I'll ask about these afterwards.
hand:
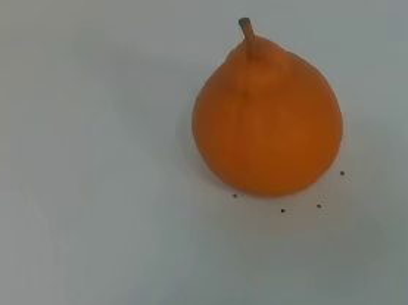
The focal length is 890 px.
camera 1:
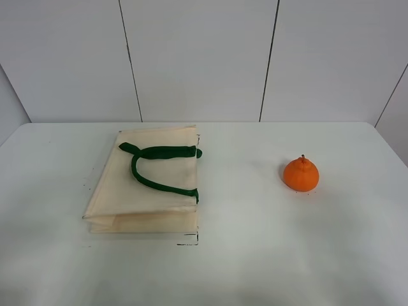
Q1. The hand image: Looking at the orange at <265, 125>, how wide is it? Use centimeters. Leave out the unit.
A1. 8.0

